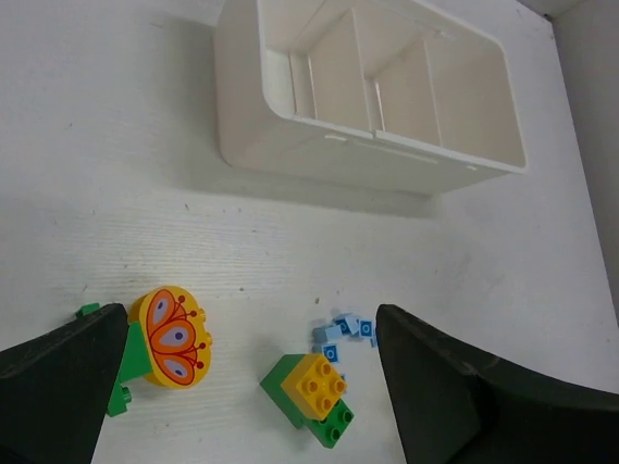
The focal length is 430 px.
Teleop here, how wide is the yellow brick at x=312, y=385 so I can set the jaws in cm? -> 3.4cm
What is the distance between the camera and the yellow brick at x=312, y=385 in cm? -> 28.1cm
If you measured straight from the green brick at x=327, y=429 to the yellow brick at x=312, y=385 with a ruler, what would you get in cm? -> 4.3cm
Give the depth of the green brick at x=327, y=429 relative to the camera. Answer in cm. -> 29.9cm
